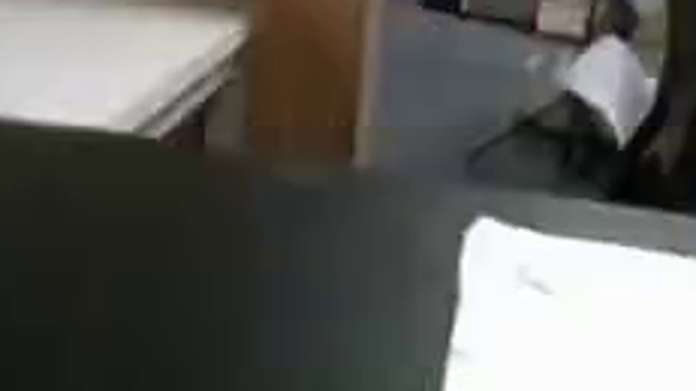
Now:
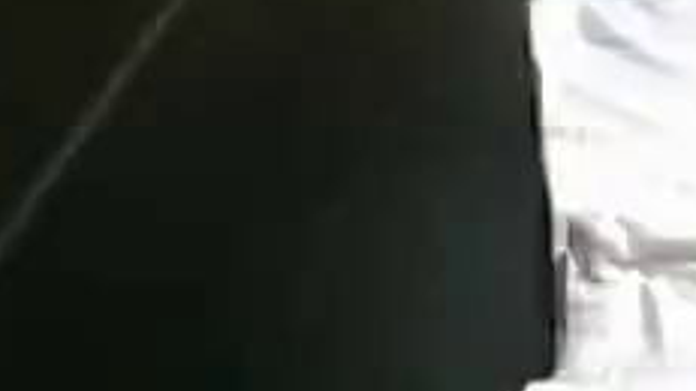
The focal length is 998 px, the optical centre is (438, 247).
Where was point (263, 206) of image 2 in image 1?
out of view
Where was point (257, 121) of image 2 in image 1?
out of view
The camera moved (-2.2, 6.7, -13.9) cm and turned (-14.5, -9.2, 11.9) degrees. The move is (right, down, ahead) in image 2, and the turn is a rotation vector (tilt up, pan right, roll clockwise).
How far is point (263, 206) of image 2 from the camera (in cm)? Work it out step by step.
Same point in image 1: out of view, so can't triangulate
Depth ~ 39.4 cm
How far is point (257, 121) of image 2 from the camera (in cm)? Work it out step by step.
Same point in image 1: out of view, so can't triangulate
Depth ~ 45.5 cm
